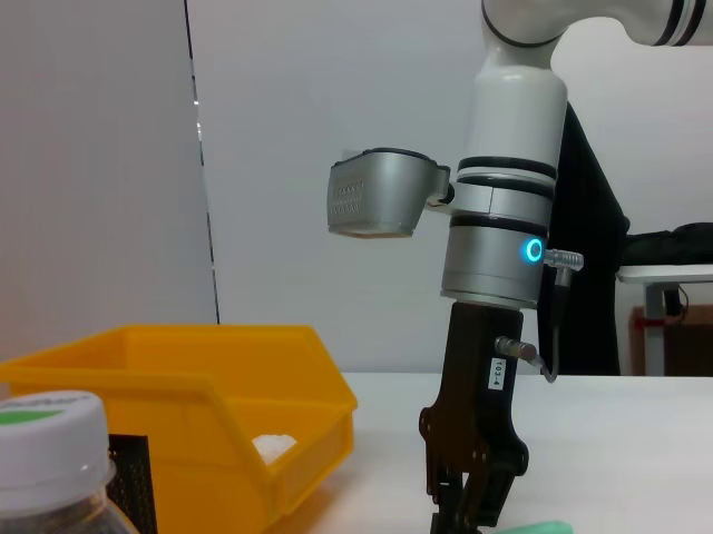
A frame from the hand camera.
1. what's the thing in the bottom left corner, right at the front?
a clear bottle with a white lid
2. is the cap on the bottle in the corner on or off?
the cap is on the bottle.
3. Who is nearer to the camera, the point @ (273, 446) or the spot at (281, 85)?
point @ (273, 446)
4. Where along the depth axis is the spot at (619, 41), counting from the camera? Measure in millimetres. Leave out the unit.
2504
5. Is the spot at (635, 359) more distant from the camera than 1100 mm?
Yes
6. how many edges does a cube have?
twelve
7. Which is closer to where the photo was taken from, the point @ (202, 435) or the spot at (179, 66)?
point @ (202, 435)
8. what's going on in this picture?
a white and silver robot arm with a black gripper reaches down to a white table, with a yellow container and a capped bottle on the left.
